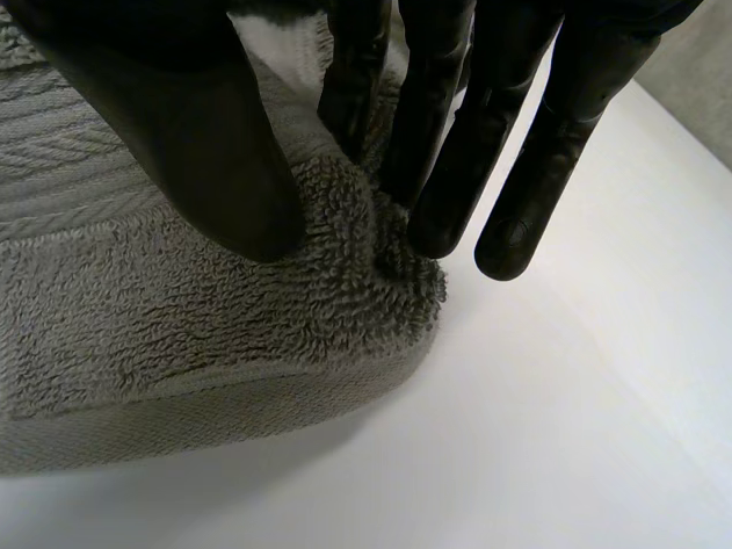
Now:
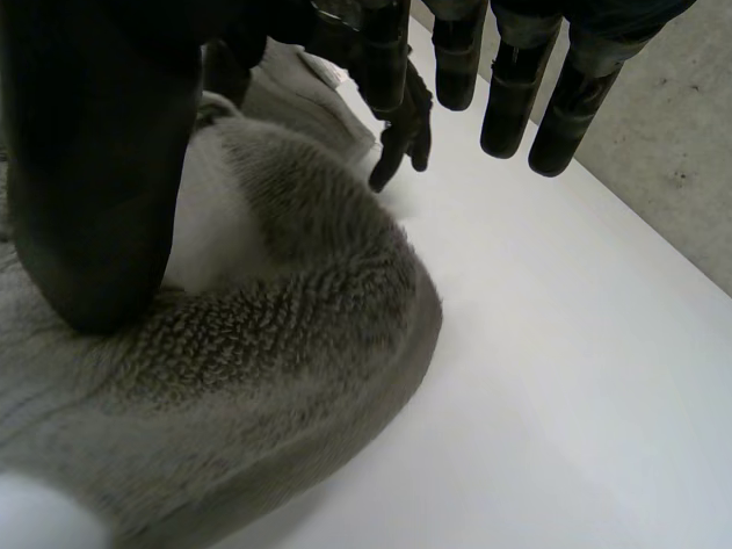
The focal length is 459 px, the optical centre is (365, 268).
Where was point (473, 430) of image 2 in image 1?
[566, 386]
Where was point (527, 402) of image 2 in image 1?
[622, 364]
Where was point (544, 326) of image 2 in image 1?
[640, 287]
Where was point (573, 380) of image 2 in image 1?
[672, 346]
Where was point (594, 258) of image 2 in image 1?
[693, 221]
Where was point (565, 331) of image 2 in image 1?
[663, 294]
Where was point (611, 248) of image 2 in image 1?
[712, 213]
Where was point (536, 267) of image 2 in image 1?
[631, 225]
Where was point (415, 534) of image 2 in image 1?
[504, 486]
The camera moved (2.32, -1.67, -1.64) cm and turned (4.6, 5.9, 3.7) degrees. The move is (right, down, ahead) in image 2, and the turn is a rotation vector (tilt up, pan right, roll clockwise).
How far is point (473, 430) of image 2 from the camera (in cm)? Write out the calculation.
Match in image 1: (566, 386)
Lens distortion: small
Corrected for the turn = (566, 386) rotated by (-4.6, -5.9, -3.7) degrees = (524, 409)
Disparity in x = 524 - 473 = 51 px
Pixels from centre = 524 - 365 = 159 px
Depth = (focal length × move right - pixels from centre × move ahead) / disparity = (459 × 2.32 - 159 × (-1.64)) / 51 = (1064.88 - (-260.76)) / 51 = 1325.64 / 51 = 26.0 cm
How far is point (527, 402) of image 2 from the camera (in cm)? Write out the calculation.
Match in image 1: (622, 364)
Lens distortion: small
Corrected for the turn = (622, 364) rotated by (-4.6, -5.9, -3.7) degrees = (574, 382)
Disparity in x = 574 - 527 = 47 px
Pixels from centre = 574 - 365 = 209 px
Depth = (focal length × move right - pixels from centre × move ahead) / disparity = (459 × 2.32 - 209 × (-1.64)) / 47 = (1064.88 - (-342.76)) / 47 = 1407.64 / 47 = 29.9 cm
